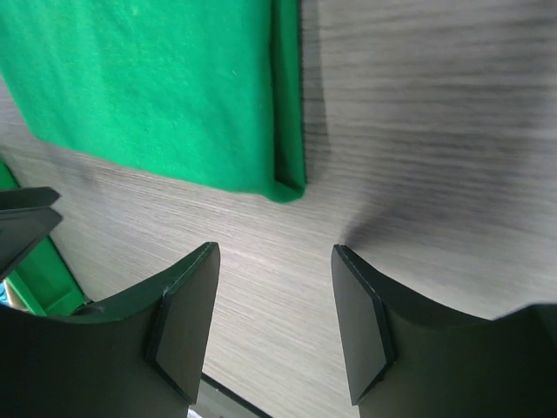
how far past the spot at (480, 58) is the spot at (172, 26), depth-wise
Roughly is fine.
~4 centimetres.
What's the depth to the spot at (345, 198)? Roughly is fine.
~14 centimetres.
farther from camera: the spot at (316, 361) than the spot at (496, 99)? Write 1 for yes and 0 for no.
1
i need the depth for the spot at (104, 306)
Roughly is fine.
~7 centimetres.
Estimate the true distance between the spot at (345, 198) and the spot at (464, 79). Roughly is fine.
~6 centimetres.
